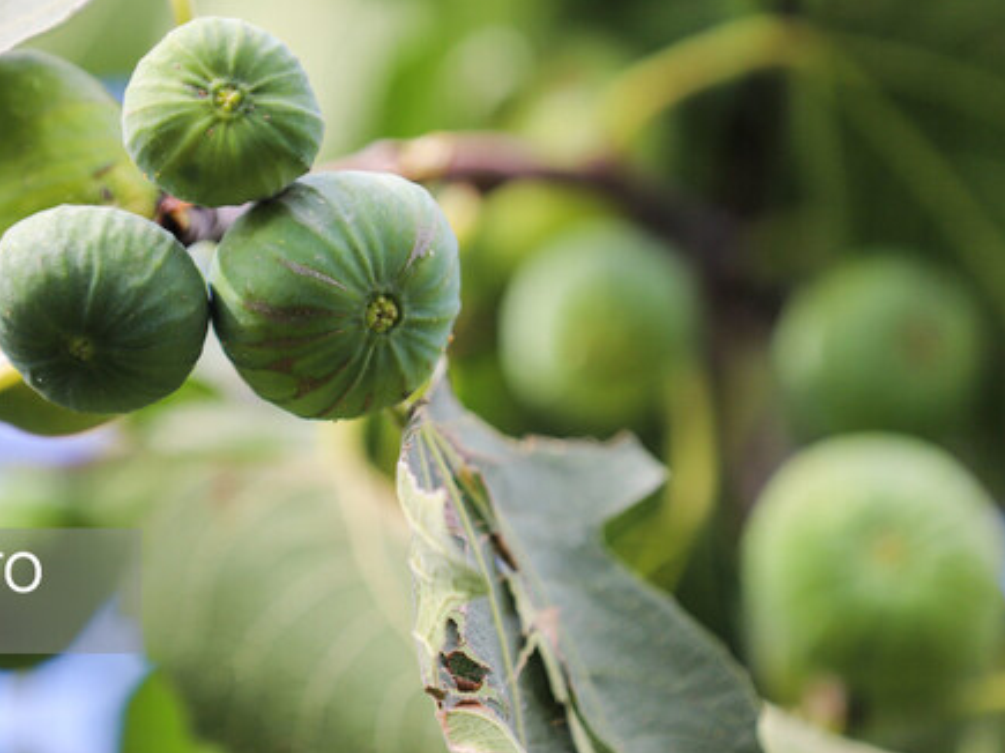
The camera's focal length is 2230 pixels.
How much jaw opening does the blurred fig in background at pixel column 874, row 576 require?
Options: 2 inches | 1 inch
2 inches
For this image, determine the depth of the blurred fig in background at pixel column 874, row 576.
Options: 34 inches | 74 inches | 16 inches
16 inches
